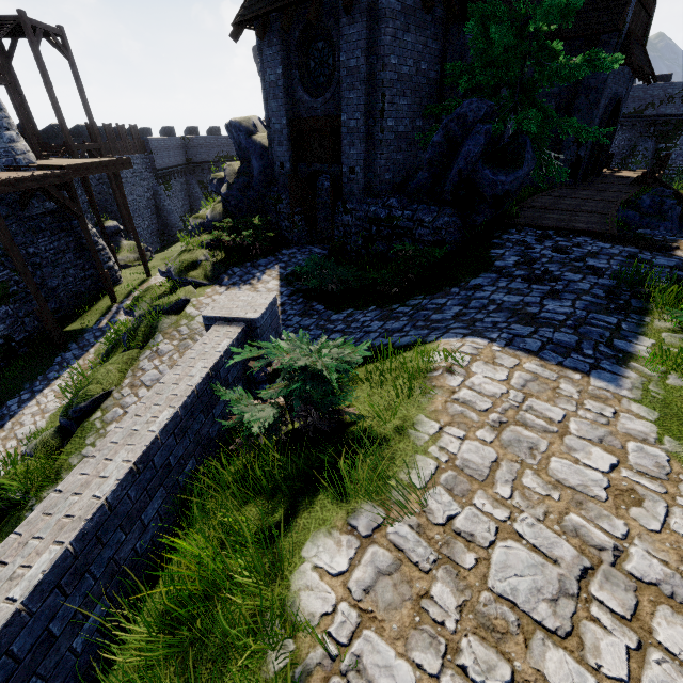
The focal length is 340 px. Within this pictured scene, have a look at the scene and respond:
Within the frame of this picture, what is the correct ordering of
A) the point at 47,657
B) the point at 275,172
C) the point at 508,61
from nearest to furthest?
the point at 47,657 < the point at 508,61 < the point at 275,172

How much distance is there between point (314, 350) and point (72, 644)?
10.3ft

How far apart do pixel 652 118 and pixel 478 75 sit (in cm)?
3869

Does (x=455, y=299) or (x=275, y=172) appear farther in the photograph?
(x=275, y=172)

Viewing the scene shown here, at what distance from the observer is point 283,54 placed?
38.8 ft

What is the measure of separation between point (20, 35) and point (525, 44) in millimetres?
27960

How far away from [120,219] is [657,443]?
3172 centimetres

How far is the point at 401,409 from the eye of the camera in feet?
12.6

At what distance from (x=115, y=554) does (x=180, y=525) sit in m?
0.86

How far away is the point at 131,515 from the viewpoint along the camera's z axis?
126 inches

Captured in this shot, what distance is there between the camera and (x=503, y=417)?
3484 mm

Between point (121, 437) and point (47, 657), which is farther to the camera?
point (121, 437)

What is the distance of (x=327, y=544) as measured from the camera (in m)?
2.57

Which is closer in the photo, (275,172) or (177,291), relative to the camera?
(177,291)

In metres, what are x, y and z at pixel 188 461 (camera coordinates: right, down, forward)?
(-1.83, 1.43, 4.08)

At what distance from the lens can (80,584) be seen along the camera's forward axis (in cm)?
268

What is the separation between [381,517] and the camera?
2.53 meters

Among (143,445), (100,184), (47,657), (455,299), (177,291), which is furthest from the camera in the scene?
(100,184)

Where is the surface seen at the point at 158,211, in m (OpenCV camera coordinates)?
(-17.55, -12.43, 32.75)

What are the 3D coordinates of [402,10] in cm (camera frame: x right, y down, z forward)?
(168, -910, 938)

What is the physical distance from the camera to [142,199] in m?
30.4

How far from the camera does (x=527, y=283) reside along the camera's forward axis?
686 centimetres

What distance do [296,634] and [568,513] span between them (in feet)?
6.98
